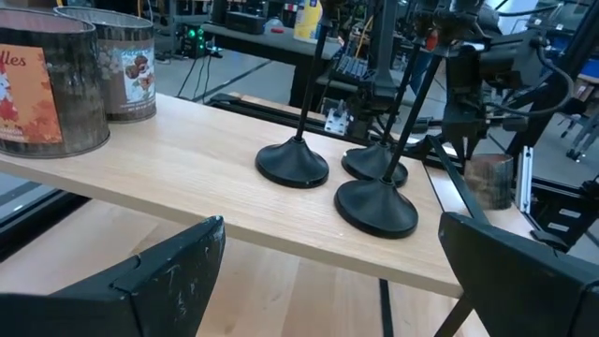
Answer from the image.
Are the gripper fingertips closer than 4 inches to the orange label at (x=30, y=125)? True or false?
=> false
